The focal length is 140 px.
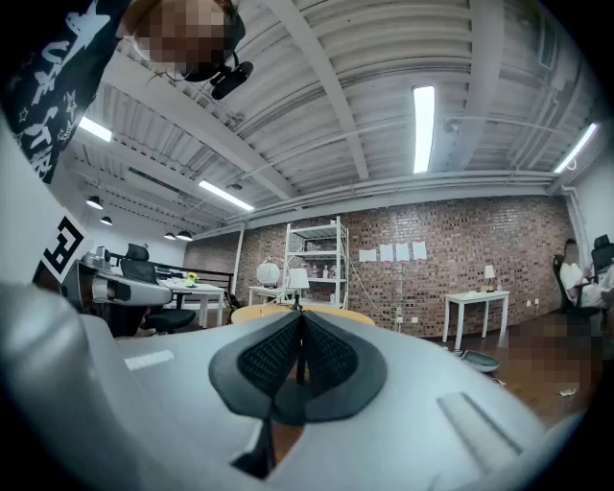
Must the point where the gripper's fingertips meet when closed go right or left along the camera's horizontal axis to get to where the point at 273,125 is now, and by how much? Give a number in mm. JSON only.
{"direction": "left", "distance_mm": 400}

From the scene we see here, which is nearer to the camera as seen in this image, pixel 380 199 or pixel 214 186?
pixel 214 186

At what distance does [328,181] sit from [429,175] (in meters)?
1.626

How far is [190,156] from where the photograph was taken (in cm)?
176.5

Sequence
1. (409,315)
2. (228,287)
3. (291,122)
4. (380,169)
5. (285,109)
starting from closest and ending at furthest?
1. (285,109)
2. (291,122)
3. (409,315)
4. (380,169)
5. (228,287)

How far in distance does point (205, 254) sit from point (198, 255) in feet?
2.409

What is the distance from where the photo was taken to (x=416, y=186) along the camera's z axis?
1.779 m

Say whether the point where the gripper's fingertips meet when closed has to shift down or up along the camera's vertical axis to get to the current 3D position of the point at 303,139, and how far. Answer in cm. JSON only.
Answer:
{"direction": "up", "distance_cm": 139.3}

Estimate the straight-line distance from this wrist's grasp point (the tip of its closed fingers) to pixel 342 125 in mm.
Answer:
1799

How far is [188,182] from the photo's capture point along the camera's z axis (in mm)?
2304

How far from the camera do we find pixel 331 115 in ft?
4.259

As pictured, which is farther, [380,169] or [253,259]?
[253,259]

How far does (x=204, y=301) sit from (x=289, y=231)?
1.704m

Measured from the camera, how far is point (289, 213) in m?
3.152

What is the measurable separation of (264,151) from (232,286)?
314.1 cm

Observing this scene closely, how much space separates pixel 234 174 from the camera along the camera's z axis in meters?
2.288

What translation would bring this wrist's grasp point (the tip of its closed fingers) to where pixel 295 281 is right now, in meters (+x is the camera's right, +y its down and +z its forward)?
(-0.084, 0.252, 0.986)

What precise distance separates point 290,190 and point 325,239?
111.8cm

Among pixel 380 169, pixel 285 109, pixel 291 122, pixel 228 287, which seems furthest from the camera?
pixel 228 287

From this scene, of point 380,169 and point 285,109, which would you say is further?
point 380,169

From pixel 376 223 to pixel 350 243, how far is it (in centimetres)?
53.0

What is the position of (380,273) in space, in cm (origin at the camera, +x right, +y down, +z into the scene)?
(109.5, 47.9, 202.2)

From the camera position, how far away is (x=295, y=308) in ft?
3.486

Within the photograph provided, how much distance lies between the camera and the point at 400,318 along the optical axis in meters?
1.720

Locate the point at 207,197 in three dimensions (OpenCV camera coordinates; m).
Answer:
(-2.191, -0.988, 2.730)

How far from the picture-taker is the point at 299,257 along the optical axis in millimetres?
2708

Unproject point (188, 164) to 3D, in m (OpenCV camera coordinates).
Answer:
(-2.084, -1.360, 1.922)
